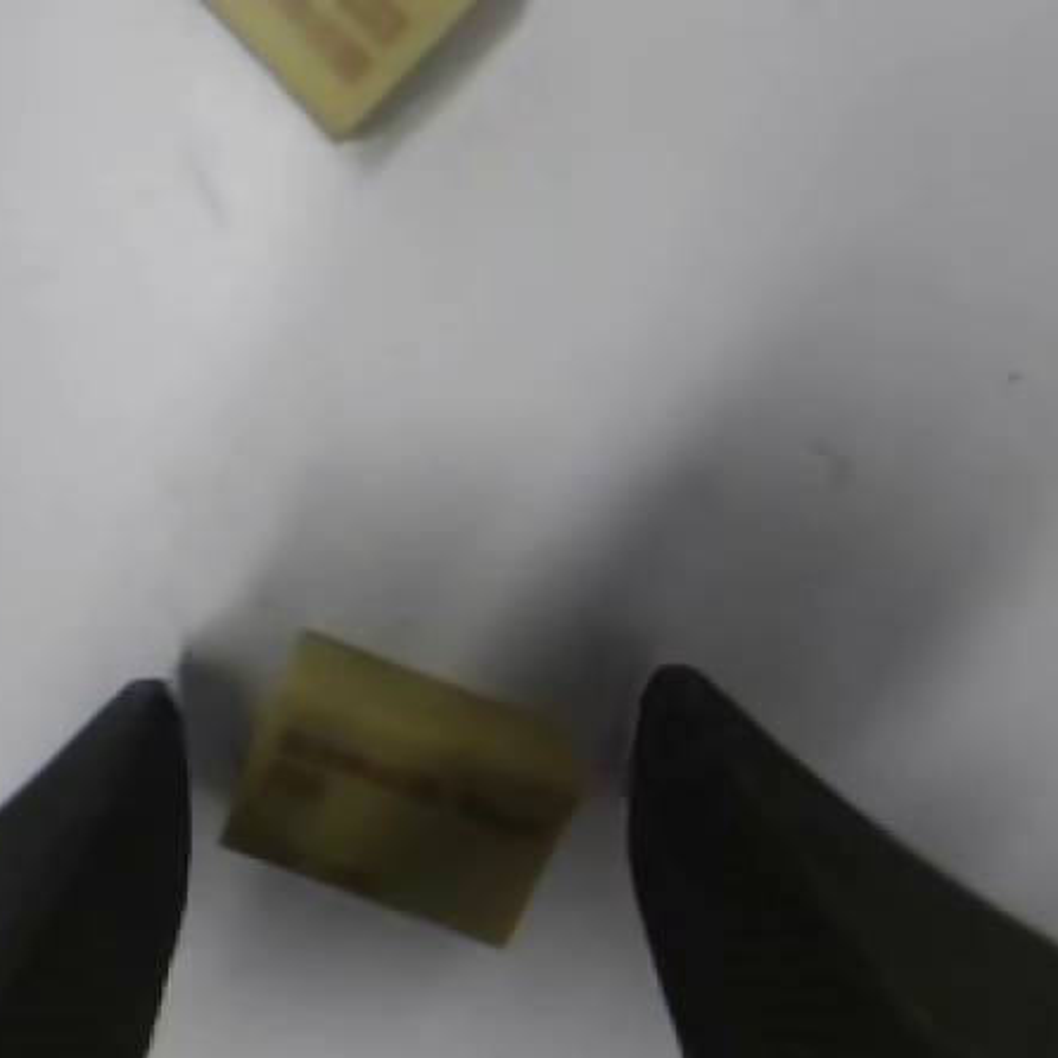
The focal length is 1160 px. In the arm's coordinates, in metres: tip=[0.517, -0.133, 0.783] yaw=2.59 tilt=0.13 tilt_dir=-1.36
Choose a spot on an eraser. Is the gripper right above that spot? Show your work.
Eraser: at (402, 786)
Going straight down, the gripper lands at: (414, 770)
Gap right in the picture ≈ 0.000 m
Gap up in the picture ≈ 0.005 m
Picture right, in the arm's axes = (cos(yaw), sin(yaw)) = (cos(2.59), sin(2.59)) = (-0.852, 0.524)
Picture up, in the arm's axes = (-sin(yaw), cos(yaw)) = (-0.524, -0.852)
Move = gap right × picture right + gap up × picture up = 0.000 × (-0.852, 0.524) + 0.005 × (-0.524, -0.852) = (-0.003, -0.004) m
Goal = tip + move = (0.517, -0.133) + (-0.003, -0.004) = (0.514, -0.137) m
Distance to move = √((-0.003)² + (-0.004)²) = 0.005 m
Lined up (within 0.02 m)? 0.005 < 0.02, so yes
